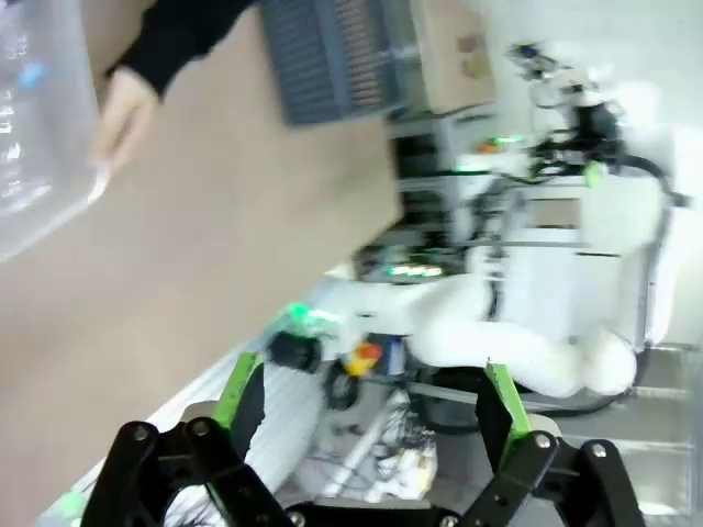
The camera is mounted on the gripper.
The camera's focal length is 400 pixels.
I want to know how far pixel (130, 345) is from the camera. 45 centimeters
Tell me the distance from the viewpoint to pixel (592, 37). 194 centimeters
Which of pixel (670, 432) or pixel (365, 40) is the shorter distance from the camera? pixel (365, 40)
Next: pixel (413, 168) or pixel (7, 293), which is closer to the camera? pixel (7, 293)
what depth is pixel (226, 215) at 57 centimeters
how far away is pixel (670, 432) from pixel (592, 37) 269 centimeters
